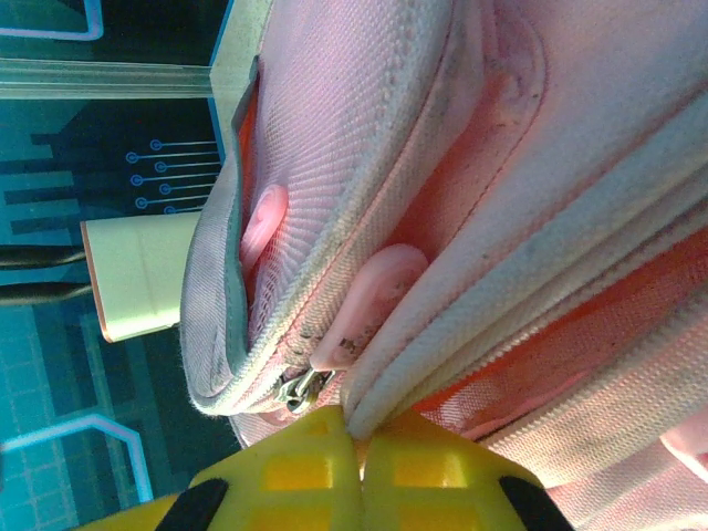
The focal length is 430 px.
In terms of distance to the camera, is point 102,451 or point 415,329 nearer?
point 415,329

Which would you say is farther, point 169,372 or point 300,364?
point 169,372

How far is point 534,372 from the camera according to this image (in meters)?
0.085

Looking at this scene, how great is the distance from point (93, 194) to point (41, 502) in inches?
17.34

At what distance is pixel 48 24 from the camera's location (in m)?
0.546

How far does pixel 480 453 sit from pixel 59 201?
0.733 metres

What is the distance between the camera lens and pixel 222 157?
0.719 meters

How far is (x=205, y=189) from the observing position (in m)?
0.722

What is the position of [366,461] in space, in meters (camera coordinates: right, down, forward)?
(0.002, 0.030, 0.067)

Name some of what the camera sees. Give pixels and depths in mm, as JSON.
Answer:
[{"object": "metal zip slider", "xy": [301, 385], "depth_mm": 102}]

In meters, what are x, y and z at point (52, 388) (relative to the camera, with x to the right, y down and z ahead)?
(-0.430, 0.169, 0.608)

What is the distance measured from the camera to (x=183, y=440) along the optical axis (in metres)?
0.678

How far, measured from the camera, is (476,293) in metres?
0.067

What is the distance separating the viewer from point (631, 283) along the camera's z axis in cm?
7.2

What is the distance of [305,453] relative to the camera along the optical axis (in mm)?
71

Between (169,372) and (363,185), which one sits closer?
(363,185)

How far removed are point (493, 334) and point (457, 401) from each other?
28mm
